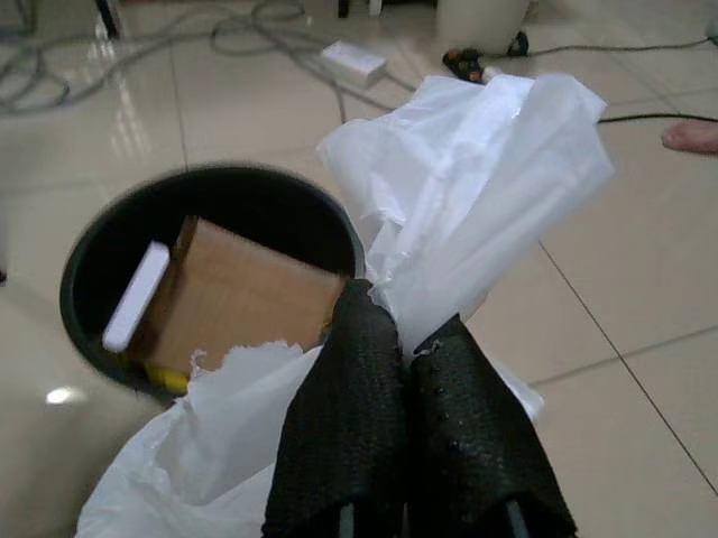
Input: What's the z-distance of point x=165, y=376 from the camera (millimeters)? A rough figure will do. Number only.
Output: 447
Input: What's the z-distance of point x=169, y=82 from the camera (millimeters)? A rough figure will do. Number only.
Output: 1000
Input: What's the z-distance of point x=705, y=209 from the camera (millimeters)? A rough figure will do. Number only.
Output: 877
